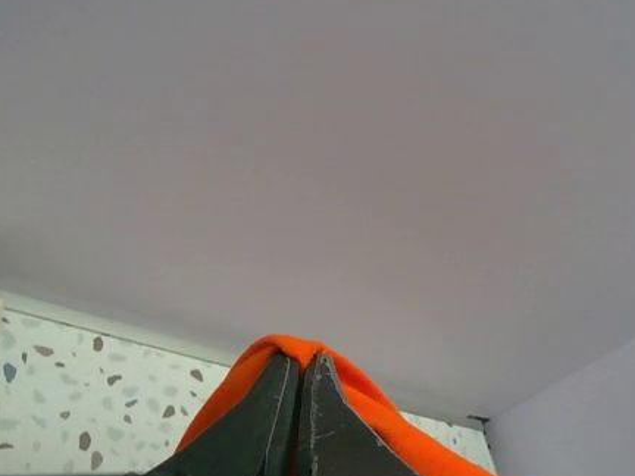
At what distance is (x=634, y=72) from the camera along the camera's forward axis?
542 millimetres

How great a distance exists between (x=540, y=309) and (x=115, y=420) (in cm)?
59.2

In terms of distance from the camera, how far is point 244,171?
56.9 centimetres

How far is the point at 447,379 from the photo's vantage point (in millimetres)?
938

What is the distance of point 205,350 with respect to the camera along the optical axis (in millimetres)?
756

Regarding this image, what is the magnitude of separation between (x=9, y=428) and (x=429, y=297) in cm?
50.8

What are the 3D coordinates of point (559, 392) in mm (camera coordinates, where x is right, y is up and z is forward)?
(439, -281, 1010)

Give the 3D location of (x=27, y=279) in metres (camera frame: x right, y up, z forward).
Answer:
(-0.321, -0.047, 0.637)

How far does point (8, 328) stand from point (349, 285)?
38.6 centimetres

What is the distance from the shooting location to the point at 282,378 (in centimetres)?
11.8

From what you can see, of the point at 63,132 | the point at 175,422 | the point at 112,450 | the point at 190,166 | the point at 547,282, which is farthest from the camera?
the point at 547,282

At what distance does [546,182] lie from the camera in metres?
0.63

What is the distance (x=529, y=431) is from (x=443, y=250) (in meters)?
0.53

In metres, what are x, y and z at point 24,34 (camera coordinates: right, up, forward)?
(-0.224, 0.155, 0.448)

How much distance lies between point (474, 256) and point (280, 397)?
63.8 centimetres

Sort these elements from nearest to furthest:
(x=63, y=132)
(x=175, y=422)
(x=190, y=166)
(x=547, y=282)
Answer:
(x=63, y=132)
(x=190, y=166)
(x=175, y=422)
(x=547, y=282)

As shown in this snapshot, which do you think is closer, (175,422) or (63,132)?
(63,132)

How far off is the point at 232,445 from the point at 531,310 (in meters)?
0.81

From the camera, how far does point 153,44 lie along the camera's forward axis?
18.36 inches

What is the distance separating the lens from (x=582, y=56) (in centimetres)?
52.2

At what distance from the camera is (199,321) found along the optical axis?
2.392ft

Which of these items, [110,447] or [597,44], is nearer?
[597,44]
